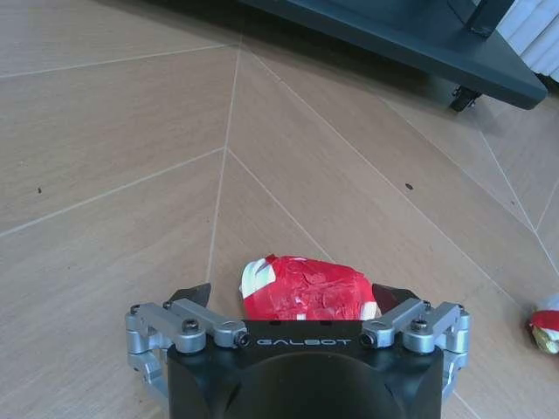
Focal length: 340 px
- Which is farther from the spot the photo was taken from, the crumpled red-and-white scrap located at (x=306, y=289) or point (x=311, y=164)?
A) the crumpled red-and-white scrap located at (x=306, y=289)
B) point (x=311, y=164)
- B
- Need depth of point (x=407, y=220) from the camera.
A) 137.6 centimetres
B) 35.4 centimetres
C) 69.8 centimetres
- B
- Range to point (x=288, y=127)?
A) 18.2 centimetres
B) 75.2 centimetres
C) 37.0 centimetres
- C
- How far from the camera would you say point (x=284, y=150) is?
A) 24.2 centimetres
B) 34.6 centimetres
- B
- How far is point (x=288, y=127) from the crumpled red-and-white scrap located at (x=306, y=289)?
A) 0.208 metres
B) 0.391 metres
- A
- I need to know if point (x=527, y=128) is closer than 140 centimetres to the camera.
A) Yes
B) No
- A
